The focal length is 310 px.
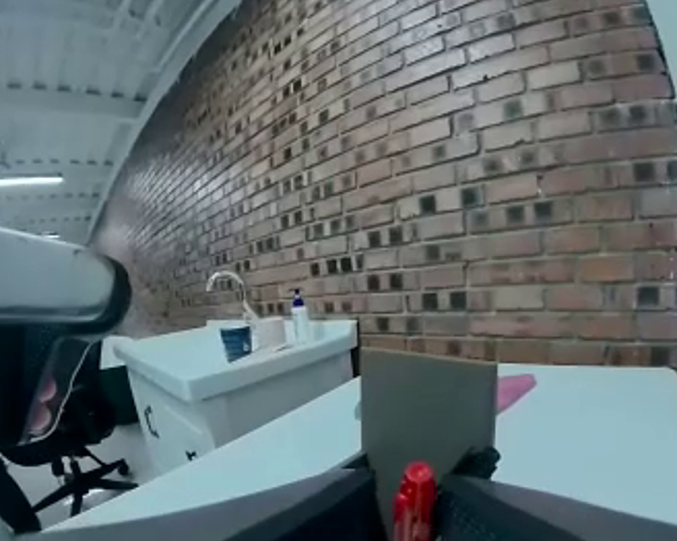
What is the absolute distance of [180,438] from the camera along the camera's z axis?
77.4 cm

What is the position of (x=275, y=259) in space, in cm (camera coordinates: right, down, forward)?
(-23.3, -4.3, 119.3)

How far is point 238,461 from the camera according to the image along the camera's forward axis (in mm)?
347

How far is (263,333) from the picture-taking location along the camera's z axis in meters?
0.845

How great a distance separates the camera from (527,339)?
578 millimetres

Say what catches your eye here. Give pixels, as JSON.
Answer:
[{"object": "grey panel", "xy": [432, 387]}, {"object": "red pen", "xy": [413, 521]}]

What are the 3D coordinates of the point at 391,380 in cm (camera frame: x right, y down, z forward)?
(2.6, 5.7, 15.2)

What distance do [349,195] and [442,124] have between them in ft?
1.077

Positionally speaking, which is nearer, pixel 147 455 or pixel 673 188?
pixel 673 188

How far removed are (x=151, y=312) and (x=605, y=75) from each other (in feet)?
9.765

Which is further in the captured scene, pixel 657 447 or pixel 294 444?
pixel 294 444

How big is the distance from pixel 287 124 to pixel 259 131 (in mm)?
190

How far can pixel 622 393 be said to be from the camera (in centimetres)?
31.2

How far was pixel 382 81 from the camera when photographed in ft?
2.741

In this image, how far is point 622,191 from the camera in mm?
442

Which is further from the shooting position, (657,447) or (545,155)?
(545,155)

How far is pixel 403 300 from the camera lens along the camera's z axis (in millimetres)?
805

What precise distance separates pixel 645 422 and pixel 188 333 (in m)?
1.629
